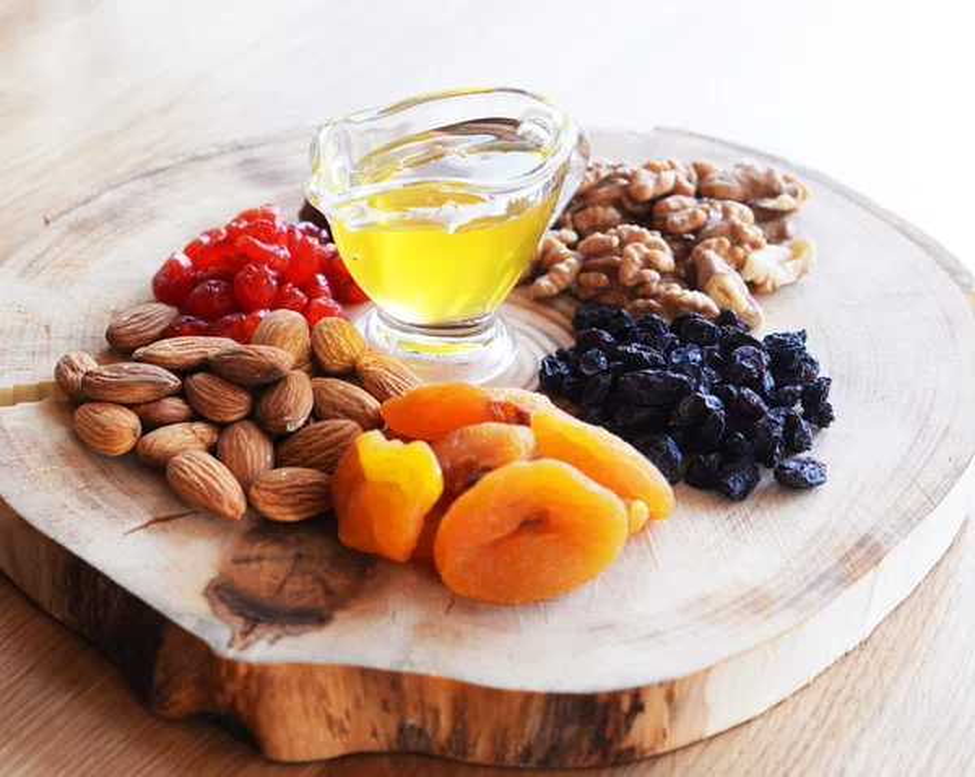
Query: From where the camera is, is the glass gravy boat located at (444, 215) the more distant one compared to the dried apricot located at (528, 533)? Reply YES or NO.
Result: YES.
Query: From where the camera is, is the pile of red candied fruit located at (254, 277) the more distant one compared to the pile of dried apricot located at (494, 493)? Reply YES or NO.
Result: YES.
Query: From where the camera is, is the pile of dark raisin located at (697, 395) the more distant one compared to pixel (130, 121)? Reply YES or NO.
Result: NO.
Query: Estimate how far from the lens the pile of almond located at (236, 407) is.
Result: That's 52.8 centimeters.
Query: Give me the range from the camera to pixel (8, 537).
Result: I'd estimate 50.6 centimeters.
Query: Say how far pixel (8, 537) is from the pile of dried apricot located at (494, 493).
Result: Roughly 13.3 centimeters in a straight line.
